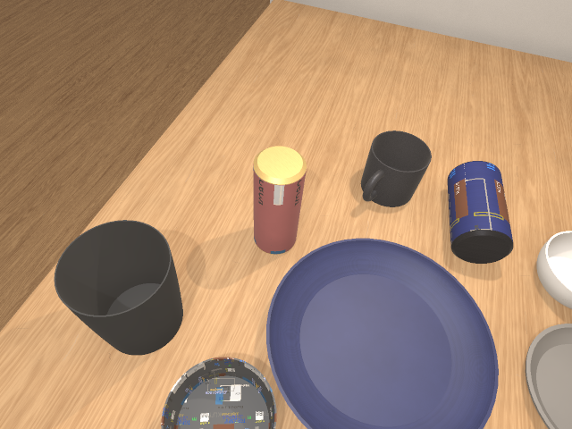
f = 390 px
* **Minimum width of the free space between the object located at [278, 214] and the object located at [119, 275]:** 10 cm
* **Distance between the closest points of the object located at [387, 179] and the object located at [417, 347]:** 6 cm
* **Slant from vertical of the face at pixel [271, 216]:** 0°
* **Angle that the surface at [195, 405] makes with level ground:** 0°
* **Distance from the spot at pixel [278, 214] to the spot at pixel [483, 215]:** 24 cm
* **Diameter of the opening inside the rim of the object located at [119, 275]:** 9 cm
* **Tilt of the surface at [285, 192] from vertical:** 0°
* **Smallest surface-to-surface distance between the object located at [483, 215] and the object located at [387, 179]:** 4 cm
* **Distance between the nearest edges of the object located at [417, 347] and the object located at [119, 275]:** 9 cm
